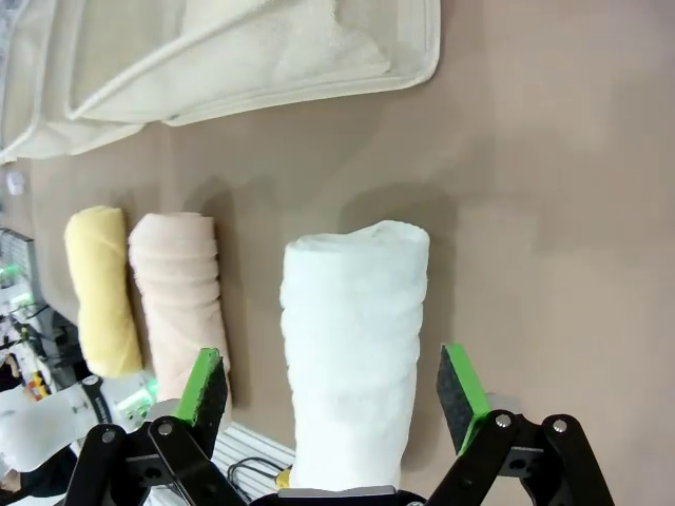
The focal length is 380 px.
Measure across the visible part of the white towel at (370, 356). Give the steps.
Physical span ~ 8.2 cm
Edges: (284, 349), (418, 360)
Span in the image = sqrt((418 - 284)**2 + (360 - 349)**2) = 134 px
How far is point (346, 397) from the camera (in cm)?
21.2
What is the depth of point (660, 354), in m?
0.171
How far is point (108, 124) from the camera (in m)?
0.346
